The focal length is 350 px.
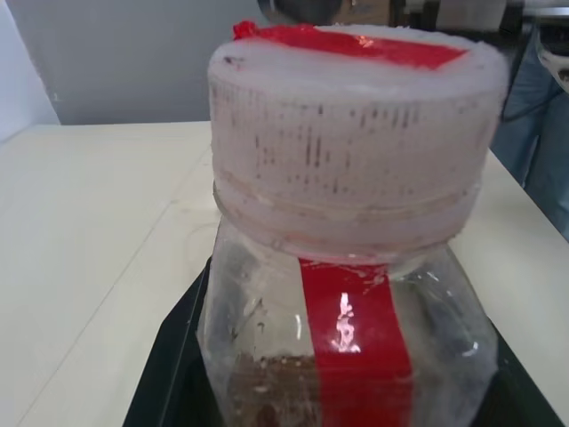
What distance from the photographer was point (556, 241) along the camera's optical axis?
1.125 feet

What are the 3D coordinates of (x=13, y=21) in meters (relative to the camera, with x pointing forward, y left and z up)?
(0.681, 0.537, 0.383)

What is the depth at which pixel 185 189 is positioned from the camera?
449 millimetres

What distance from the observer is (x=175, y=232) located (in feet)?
1.214

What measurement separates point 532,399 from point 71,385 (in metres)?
0.271

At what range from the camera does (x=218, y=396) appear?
0.206 ft

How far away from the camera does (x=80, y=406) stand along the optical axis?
8.72 inches

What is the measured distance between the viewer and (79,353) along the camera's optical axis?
25.5 cm

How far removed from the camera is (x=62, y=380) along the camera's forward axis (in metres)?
0.239

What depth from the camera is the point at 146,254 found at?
1.132 ft

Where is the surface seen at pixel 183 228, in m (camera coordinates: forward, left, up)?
(0.376, 0.109, -0.014)

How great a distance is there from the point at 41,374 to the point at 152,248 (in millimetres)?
139

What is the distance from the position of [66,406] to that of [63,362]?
3.7cm

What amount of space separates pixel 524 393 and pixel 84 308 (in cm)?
31.9

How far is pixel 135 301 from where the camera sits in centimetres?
29.4

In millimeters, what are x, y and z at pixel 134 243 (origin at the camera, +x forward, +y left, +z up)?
(362, 156, -29)
